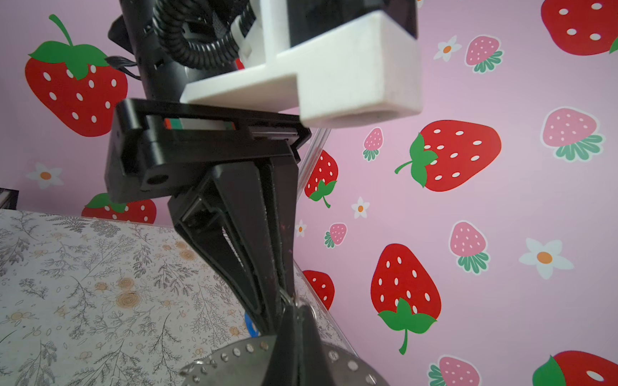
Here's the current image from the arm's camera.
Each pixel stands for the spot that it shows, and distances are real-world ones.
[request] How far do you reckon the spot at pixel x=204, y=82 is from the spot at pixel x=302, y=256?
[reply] ~0.816 m
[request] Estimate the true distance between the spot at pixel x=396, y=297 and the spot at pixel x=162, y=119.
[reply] It's about 0.637 m.
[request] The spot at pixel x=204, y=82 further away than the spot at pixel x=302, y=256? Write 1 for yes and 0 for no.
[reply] 0
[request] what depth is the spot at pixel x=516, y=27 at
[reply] The camera is 0.524 m from the spot at pixel x=516, y=27.
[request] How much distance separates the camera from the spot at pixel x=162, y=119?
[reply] 0.089 m from the camera.
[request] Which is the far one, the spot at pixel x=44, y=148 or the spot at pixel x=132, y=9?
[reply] The spot at pixel x=44, y=148 is deeper.
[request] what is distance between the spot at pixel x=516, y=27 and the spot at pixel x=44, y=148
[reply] It comes to 1.072 m.
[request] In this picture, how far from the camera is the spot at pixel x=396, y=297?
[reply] 0.603 m.
